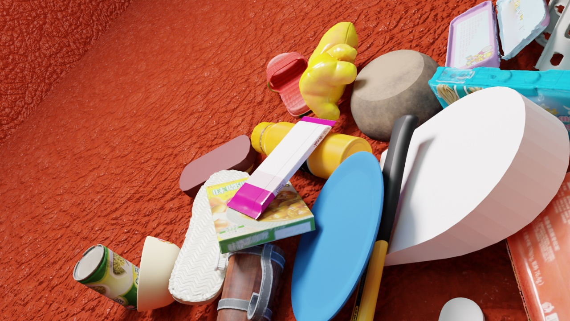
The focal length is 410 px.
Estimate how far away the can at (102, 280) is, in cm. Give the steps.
Edges: (74, 267), (136, 302)
Real size parallel to the image plane ≈ 12.2 cm
Apparent size = √((136 - 74)² + (302 - 267)²) = 71 px
Depth = focal length × real size / apparent size = 410 × 12.2 / 71 = 70.5 cm
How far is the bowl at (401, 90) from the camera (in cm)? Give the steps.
Edges: (350, 106), (441, 106)
Real size parallel to the image plane ≈ 14.9 cm
Apparent size = 441 - 350 = 91 px
Depth = focal length × real size / apparent size = 410 × 14.9 / 91 = 67.1 cm
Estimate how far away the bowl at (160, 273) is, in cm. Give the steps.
Edges: (156, 237), (148, 310)
Real size parallel to the image plane ≈ 12.0 cm
Apparent size = √((156 - 148)² + (310 - 237)²) = 73 px
Depth = focal length × real size / apparent size = 410 × 12.0 / 73 = 67.4 cm
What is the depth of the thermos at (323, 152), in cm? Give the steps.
Edges: (254, 127), (370, 152)
Real size parallel to the image plane ≈ 20.2 cm
Apparent size = √((370 - 254)² + (152 - 127)²) = 119 px
Depth = focal length × real size / apparent size = 410 × 20.2 / 119 = 69.6 cm
